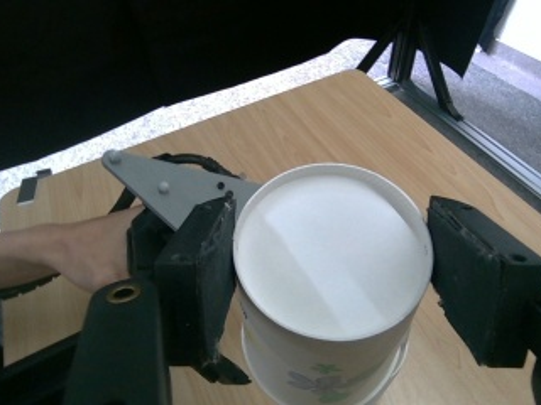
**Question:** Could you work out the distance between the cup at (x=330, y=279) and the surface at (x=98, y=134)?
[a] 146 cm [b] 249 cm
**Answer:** [a] 146 cm

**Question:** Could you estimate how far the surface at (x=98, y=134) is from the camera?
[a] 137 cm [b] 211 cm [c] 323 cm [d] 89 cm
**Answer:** [a] 137 cm

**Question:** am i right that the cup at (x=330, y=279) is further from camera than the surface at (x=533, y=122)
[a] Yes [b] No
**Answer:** [b] No

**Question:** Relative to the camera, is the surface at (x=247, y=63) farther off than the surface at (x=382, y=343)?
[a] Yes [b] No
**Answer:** [a] Yes

